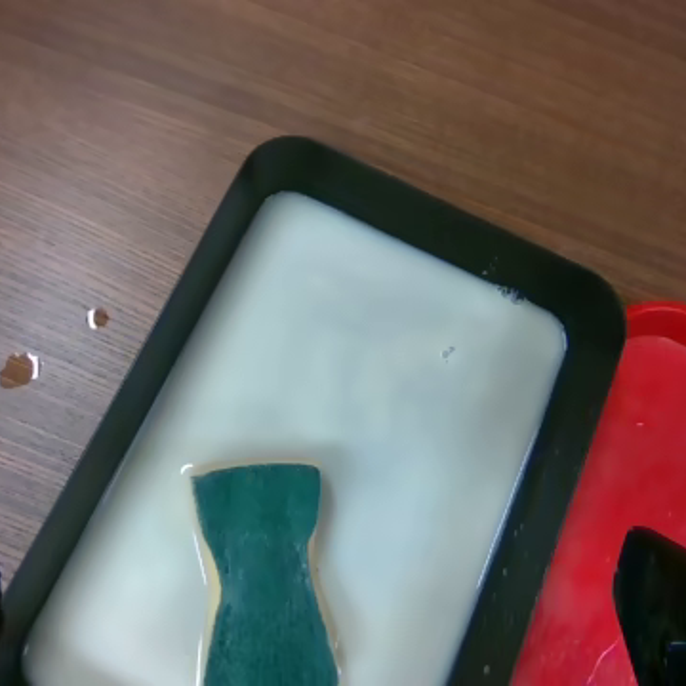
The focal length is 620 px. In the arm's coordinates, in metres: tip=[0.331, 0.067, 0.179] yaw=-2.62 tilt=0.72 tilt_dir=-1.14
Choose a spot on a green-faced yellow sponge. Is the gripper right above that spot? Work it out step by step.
Green-faced yellow sponge: at (258, 498)
Where the gripper would land: (272, 531)
Gap right in the picture ≈ -0.006 m
Gap up in the picture ≈ 0.013 m
Picture right, in the arm's axes = (cos(yaw), sin(yaw)) = (cos(-2.62), sin(-2.62)) = (-0.867, -0.498)
Picture up, in the arm's axes = (-sin(yaw), cos(yaw)) = (0.498, -0.867)
Move = gap right · picture right + gap up · picture up = -0.006 · (-0.867, -0.498) + 0.013 · (0.498, -0.867) = (0.012, -0.008) m
New position = tip + move = (0.331, 0.067) + (0.012, -0.008) = (0.343, 0.059) m
Distance to move = √(0.012² + (-0.008)²) = 0.014 m
Lined up (within 0.02 m)? 0.014 < 0.02, so yes
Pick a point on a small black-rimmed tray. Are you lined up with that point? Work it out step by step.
Small black-rimmed tray: at (380, 345)
Where the gripper would land: (272, 531)
Gap right in the picture ≈ 0.051 m
Gap up in the picture ≈ 0.086 m
Picture right, in the arm's axes = (cos(yaw), sin(yaw)) = (cos(-2.62), sin(-2.62)) = (-0.867, -0.498)
Picture up, in the arm's axes = (-sin(yaw), cos(yaw)) = (0.498, -0.867)
Move = gap right · picture right + gap up · picture up = 0.051 · (-0.867, -0.498) + 0.086 · (0.498, -0.867) = (-0.001, -0.100) m
New position = tip + move = (0.331, 0.067) + (-0.001, -0.100) = (0.330, -0.033) m
Distance to move = √((-0.001)² + (-0.100)²) = 0.100 m
Lined up (within 0.02 m)? 0.100 ≥ 0.02, so no
